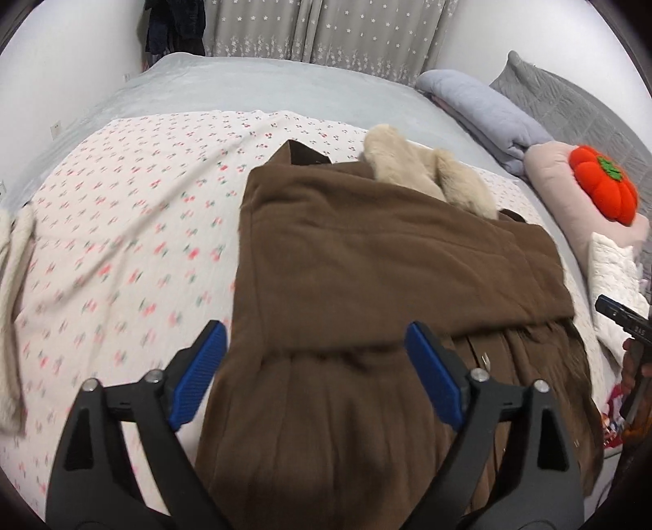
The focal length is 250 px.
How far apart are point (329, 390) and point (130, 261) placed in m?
0.231

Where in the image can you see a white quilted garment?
[615,285]

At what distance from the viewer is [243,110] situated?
46.0 cm

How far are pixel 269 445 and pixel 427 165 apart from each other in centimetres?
42.8

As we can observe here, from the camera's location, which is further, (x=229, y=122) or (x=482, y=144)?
(x=482, y=144)

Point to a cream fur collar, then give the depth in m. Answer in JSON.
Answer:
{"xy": [428, 179], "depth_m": 0.331}

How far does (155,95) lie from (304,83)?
0.475m

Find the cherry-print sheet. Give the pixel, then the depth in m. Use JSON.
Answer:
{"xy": [135, 228], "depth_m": 0.234}

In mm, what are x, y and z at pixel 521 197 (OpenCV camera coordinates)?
(640, -205, 574)

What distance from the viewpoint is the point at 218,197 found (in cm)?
28.5

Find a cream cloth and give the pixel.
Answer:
(12, 285)

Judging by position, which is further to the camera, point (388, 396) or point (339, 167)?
point (339, 167)

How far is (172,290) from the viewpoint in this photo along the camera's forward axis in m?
0.206

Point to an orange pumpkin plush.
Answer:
(603, 188)

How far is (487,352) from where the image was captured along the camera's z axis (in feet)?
0.712

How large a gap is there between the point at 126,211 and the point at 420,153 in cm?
45.2

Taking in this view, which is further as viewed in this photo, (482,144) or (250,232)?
(482,144)

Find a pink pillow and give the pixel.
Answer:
(571, 196)

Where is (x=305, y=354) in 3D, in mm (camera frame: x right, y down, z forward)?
(-9, 72, 190)

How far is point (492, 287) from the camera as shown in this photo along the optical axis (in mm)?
240

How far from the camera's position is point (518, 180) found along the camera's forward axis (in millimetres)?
638

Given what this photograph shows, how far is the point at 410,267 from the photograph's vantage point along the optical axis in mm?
237

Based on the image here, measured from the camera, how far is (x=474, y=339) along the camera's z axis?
0.223 metres
